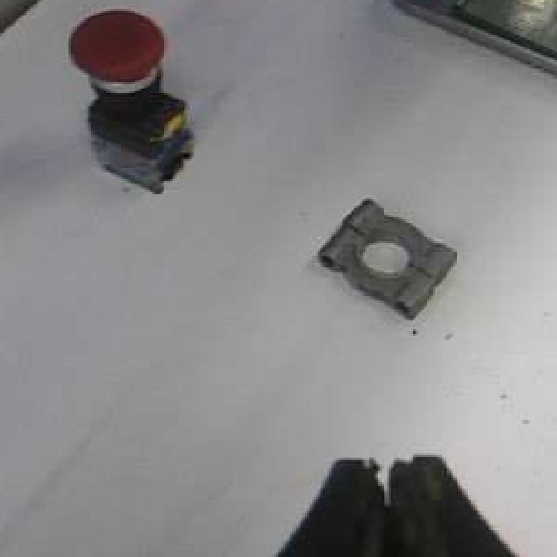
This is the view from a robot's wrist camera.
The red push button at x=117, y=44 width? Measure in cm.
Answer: Around 3.7 cm across.
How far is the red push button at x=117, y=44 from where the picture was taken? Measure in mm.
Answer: Maybe 369 mm.
